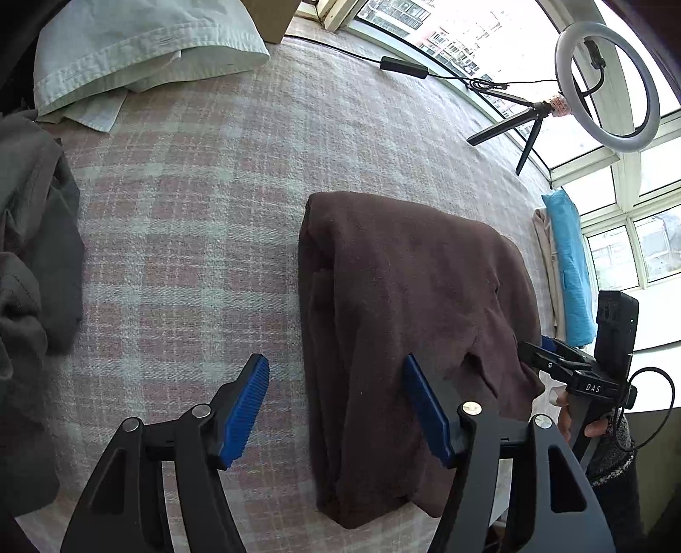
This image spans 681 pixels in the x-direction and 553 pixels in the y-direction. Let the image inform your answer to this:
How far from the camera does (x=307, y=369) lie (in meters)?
0.14

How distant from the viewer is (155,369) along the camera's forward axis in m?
0.10

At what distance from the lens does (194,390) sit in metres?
0.11

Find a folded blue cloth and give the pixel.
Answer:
[570, 264]

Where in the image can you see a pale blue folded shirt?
[136,47]

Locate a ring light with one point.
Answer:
(607,85)

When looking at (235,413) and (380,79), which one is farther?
(380,79)

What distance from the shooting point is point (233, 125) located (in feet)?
0.49

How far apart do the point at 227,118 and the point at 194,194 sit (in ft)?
0.23

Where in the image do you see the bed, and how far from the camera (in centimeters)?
[204, 238], 12.9 centimeters

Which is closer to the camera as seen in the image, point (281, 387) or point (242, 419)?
point (242, 419)

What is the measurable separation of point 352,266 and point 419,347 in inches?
1.93

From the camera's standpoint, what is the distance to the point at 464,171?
285mm

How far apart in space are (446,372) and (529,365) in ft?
0.43

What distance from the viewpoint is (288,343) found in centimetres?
14.0

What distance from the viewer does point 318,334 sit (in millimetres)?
132

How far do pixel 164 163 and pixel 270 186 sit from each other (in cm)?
7.2

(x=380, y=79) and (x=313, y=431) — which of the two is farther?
(x=380, y=79)

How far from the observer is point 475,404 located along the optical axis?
0.07 meters

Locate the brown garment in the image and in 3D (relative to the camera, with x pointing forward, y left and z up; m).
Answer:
(409, 340), at (0.114, -0.033, -0.024)

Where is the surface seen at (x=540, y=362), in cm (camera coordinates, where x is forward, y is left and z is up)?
(17.0, -17.8, -6.6)

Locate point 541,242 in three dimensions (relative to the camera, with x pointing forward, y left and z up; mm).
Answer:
(378, -387, 83)
